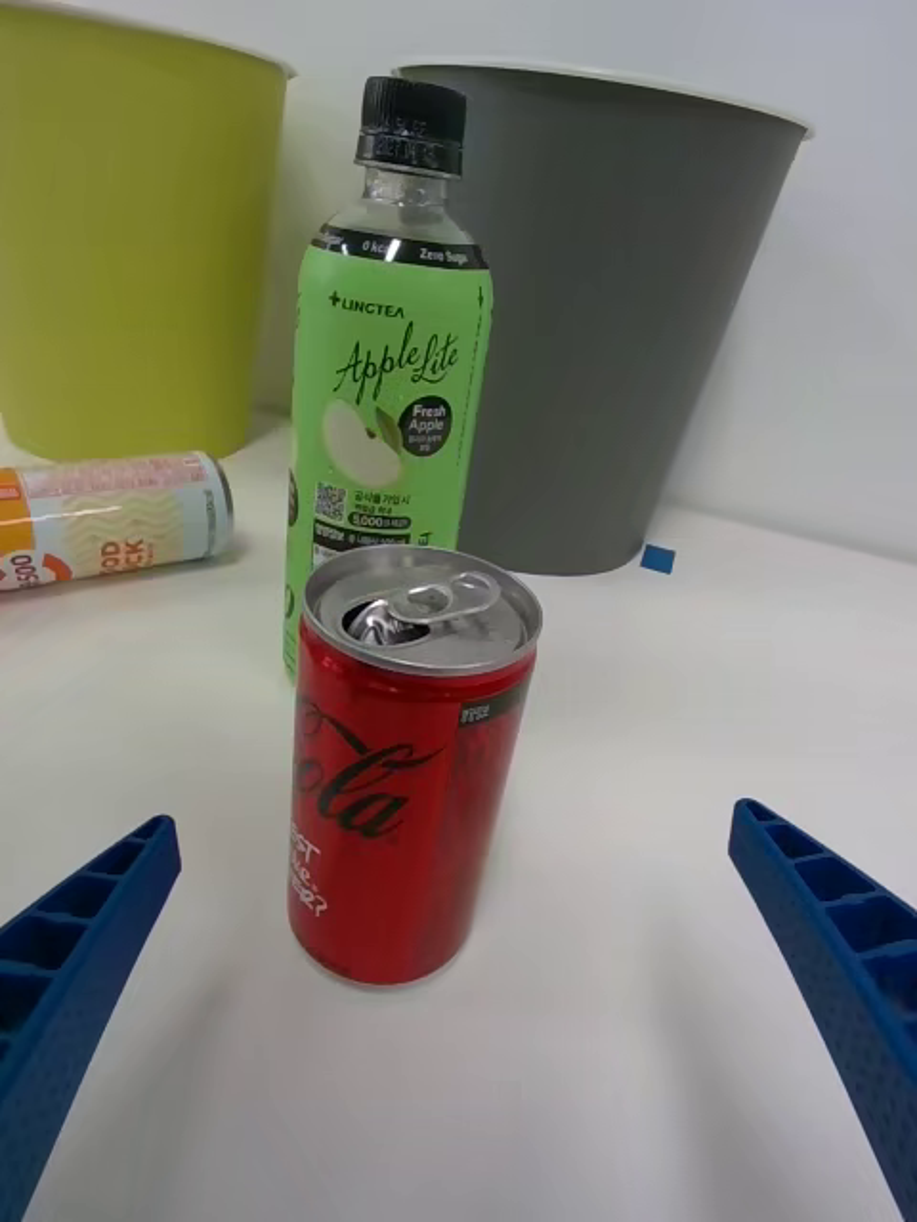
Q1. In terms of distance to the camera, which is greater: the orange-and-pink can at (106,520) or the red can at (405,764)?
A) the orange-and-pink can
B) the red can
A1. A)

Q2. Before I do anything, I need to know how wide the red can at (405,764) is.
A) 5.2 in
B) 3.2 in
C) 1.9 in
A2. C)

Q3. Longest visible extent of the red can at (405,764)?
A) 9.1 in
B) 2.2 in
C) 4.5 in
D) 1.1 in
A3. C)

